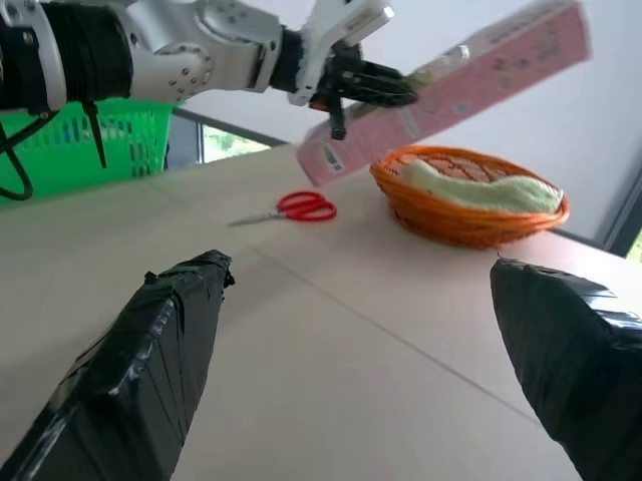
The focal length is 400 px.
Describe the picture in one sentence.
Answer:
A robot arm holds a long pink box above a pale table with scissors, a wicker basket holding a light green cloth-like item, and a green plastic basket, while two black-wrapped gripper fingers show in the foreground.
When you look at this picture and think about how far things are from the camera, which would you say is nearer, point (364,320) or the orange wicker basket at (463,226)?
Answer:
point (364,320)
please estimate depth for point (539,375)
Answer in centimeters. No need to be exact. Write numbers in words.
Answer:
eight centimetres
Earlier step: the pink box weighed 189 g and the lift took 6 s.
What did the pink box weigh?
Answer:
189 g
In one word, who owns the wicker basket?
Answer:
Unknown
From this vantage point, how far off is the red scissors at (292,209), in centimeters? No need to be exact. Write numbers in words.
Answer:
fifty-six centimetres
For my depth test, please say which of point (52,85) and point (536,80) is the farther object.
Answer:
point (536,80)
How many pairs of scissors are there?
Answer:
One pair
